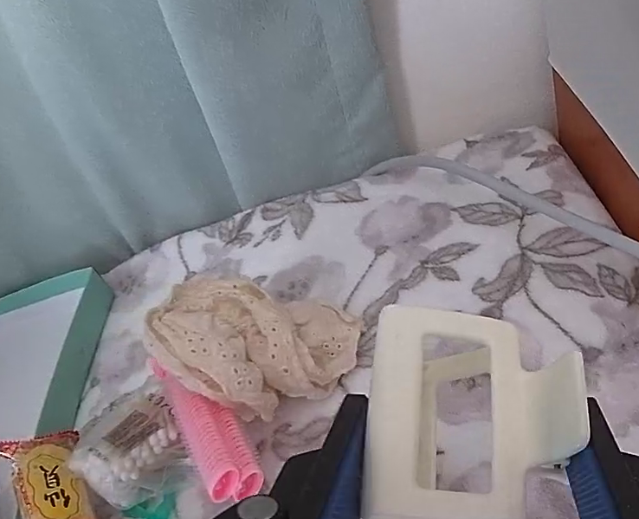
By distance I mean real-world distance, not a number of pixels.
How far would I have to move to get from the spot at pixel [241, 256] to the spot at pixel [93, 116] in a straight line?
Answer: 0.146 meters
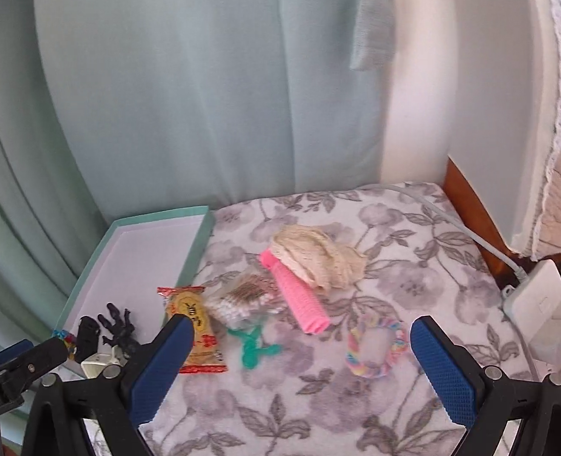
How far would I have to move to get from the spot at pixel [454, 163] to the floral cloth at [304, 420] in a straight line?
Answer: 0.373 meters
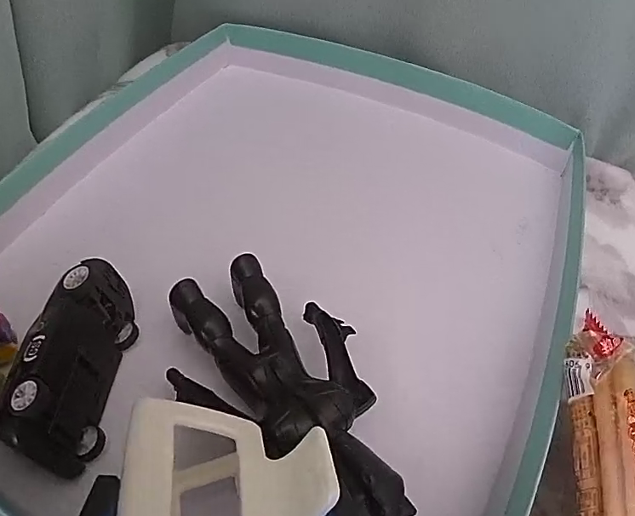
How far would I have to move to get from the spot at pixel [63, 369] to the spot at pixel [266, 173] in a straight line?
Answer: 0.145 meters
